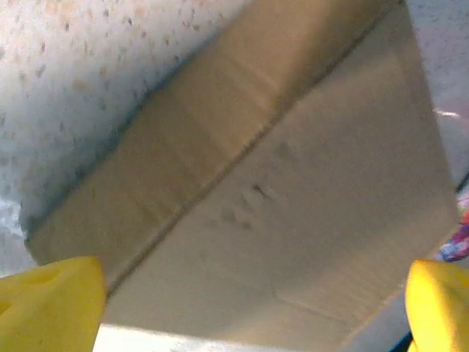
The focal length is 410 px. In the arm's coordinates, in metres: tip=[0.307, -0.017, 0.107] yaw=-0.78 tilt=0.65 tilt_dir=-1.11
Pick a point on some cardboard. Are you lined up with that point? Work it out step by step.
Cardboard: pixel (267, 200)
Spot straight below the gripper: (106, 92)
Offset right in the image ≈ 0.038 m
Offset up in the image ≈ -0.036 m
Image right, in the arm's axes = (cos(yaw), sin(yaw)) = (cos(-0.78), sin(-0.78)) = (0.711, -0.703)
Image up, in the arm's axes = (-sin(yaw), cos(yaw)) = (0.703, 0.711)
Move = offset right · image right + offset up · image up = 0.038 · (0.711, -0.703) + (-0.036) · (0.703, 0.711) = (0.002, -0.052) m
New position = tip + move = (0.307, -0.017) + (0.002, -0.052) = (0.309, -0.069) m
Length of the move = √(0.002² + (-0.052)²) = 0.052 m
Lined up (within 0.02 m)? 0.052 ≥ 0.02, so no
